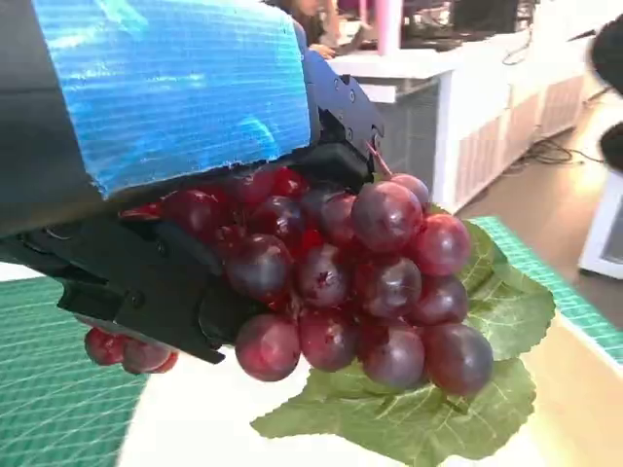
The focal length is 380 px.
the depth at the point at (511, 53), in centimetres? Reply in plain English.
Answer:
The point at (511, 53) lies at roughly 149.9 cm from the camera.
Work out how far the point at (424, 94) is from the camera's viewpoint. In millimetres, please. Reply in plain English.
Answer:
The camera sees the point at (424, 94) at a depth of 1385 mm.
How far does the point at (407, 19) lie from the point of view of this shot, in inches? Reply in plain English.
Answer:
The camera is separated from the point at (407, 19) by 59.9 in.
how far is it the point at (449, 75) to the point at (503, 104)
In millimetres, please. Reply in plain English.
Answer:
The distance from the point at (449, 75) to the point at (503, 104) is 443 mm.
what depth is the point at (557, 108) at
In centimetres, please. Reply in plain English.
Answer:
The point at (557, 108) sits 191.9 cm from the camera.
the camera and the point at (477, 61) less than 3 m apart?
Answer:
Yep
